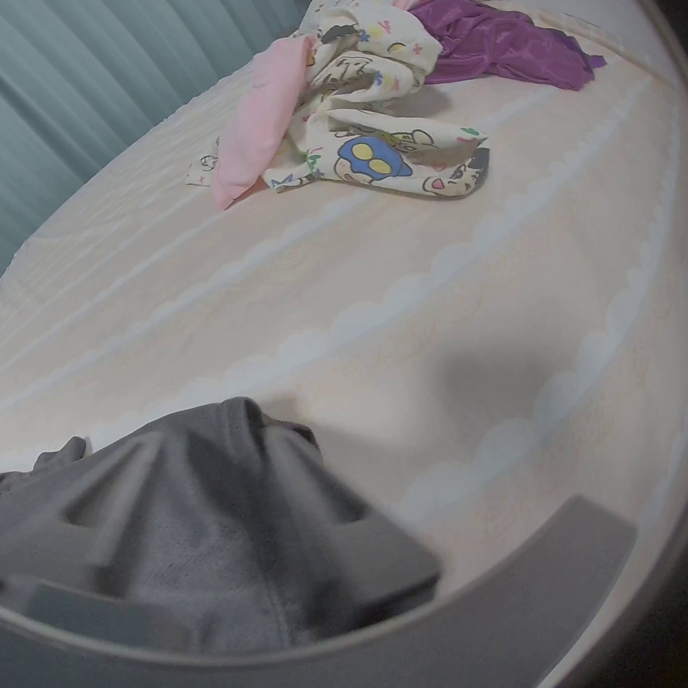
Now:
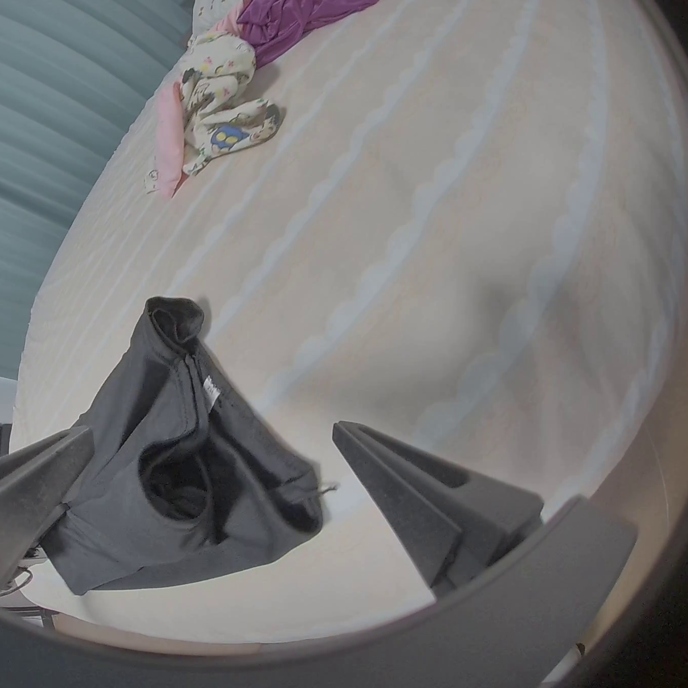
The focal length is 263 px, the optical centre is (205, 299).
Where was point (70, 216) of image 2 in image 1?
[92, 171]
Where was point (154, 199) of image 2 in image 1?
[195, 198]
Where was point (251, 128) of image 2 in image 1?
[421, 164]
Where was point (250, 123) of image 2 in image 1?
[423, 154]
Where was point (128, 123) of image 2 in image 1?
[191, 98]
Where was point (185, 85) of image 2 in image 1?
[325, 46]
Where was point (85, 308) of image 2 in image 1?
[52, 303]
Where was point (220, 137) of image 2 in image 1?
[361, 152]
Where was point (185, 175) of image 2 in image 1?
[263, 185]
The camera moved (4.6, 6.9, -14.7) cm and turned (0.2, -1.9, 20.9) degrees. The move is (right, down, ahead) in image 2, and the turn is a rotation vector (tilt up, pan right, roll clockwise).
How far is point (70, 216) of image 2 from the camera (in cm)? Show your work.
Match in image 1: (92, 171)
Lens distortion: too large to triangulate
Depth ≈ 151.3 cm
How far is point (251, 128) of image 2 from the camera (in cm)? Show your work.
Match in image 1: (421, 164)
Lens distortion: too large to triangulate
Depth ≈ 25.7 cm
